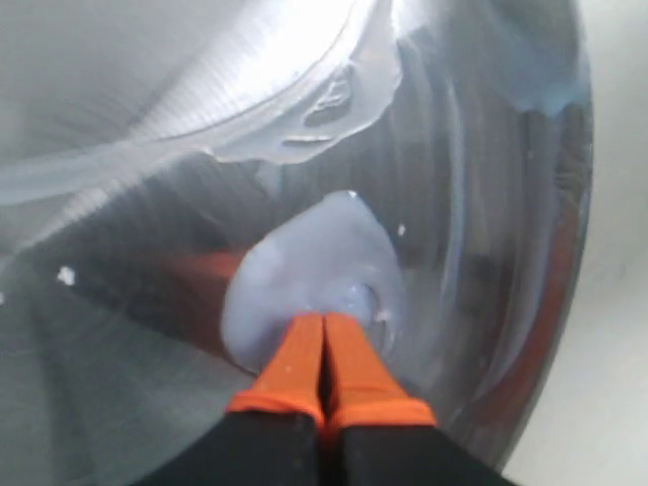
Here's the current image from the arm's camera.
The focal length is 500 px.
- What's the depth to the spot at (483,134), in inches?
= 5.0
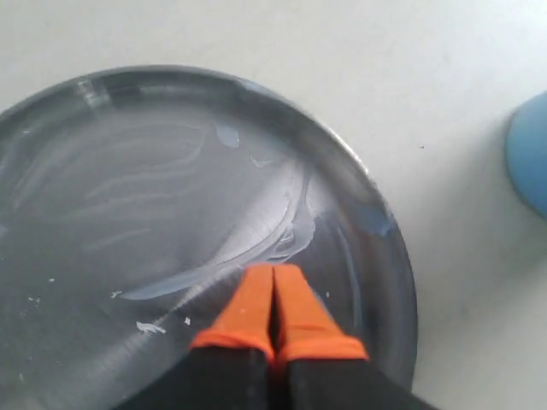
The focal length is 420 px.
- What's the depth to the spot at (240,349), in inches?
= 3.0
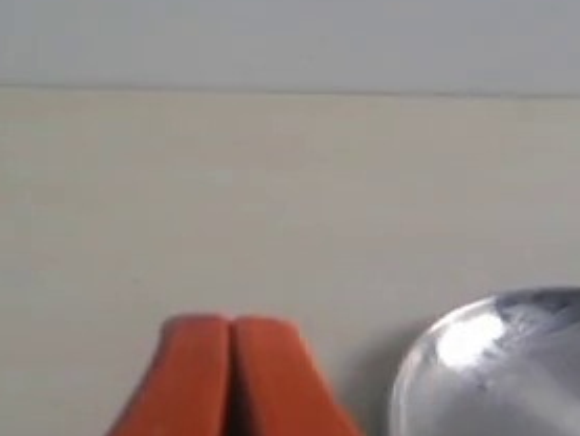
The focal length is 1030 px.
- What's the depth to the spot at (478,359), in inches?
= 18.6
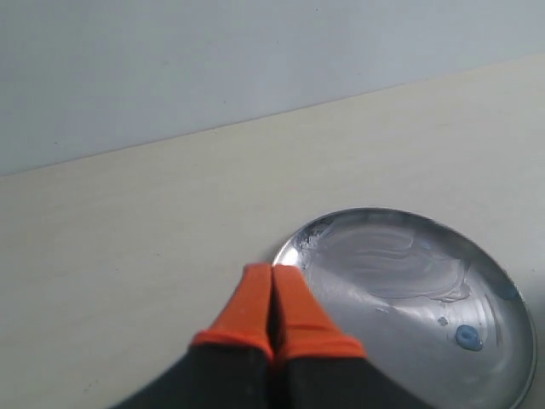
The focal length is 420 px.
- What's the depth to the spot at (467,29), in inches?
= 29.9
